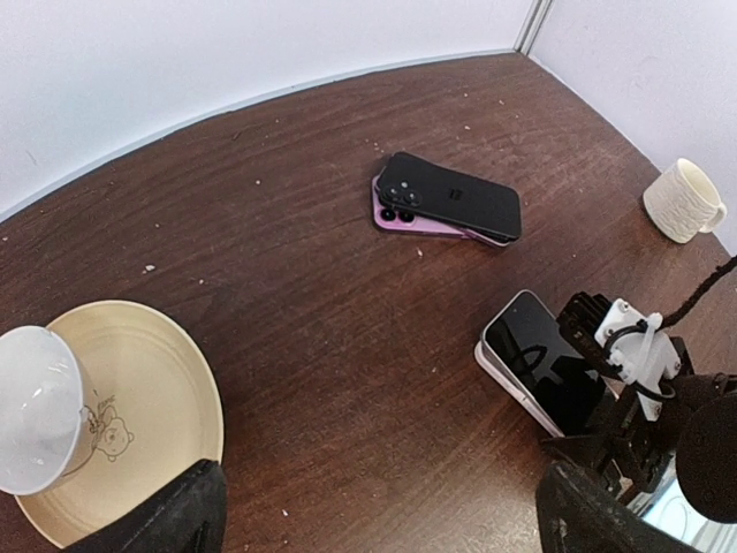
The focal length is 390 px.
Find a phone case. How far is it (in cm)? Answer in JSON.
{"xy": [416, 187], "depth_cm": 37.1}
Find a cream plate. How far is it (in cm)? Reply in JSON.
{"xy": [157, 414], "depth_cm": 24.9}
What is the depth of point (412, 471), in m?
0.266
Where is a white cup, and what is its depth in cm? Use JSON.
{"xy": [684, 206], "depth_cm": 40.5}
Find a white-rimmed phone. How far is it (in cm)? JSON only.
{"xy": [523, 351], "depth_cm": 30.2}
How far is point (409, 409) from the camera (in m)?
0.290
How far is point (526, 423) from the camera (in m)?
0.297
